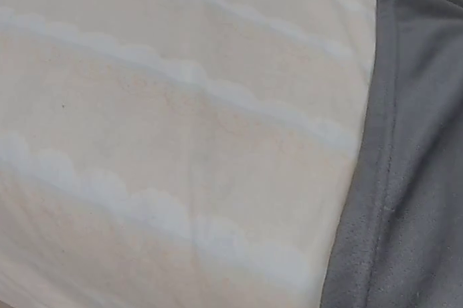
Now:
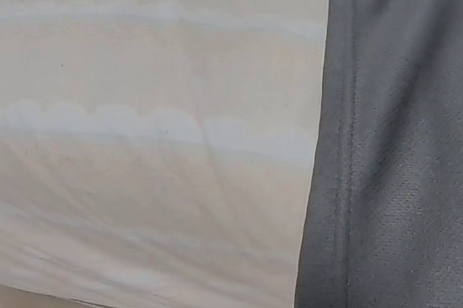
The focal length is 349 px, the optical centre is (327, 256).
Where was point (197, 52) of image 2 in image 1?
[206, 131]
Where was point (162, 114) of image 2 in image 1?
[154, 195]
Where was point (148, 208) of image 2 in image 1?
[120, 283]
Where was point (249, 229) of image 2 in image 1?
out of view
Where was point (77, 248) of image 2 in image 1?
[42, 288]
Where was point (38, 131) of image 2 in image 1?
[23, 172]
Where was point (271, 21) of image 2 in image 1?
[292, 111]
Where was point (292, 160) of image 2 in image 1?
[280, 279]
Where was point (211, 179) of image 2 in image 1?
[191, 278]
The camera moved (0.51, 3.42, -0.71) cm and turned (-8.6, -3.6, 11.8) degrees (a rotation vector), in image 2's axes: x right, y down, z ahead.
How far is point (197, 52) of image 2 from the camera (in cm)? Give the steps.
Match in image 1: (206, 131)
Lens distortion: too large to triangulate
Depth by eye ≈ 15.6 cm
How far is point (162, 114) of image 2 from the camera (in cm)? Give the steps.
Match in image 1: (154, 195)
Lens distortion: too large to triangulate
Depth by eye ≈ 14.6 cm
